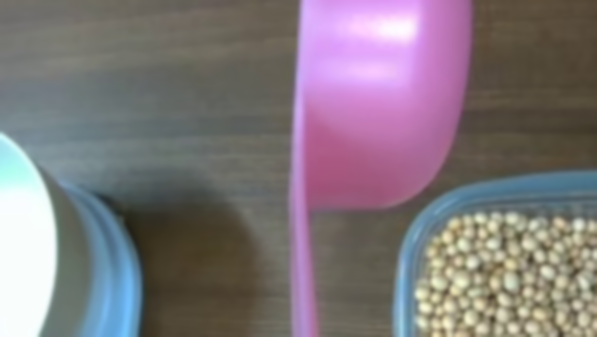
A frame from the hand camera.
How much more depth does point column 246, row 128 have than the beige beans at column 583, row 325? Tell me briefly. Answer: Something like 0.134 metres.
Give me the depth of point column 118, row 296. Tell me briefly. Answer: Depth: 0.385 metres.
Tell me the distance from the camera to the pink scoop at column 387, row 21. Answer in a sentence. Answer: That's 0.111 metres.
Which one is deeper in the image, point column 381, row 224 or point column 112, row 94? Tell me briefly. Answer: Looks like point column 112, row 94.
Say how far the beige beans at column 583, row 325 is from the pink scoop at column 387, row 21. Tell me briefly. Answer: Just about 0.231 metres.
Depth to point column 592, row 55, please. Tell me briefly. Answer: Looks like 0.374 metres.
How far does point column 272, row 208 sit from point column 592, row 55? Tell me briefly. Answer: Just about 0.204 metres.
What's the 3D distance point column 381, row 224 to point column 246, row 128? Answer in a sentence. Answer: The distance is about 0.107 metres.
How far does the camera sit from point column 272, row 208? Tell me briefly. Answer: Close to 0.403 metres.
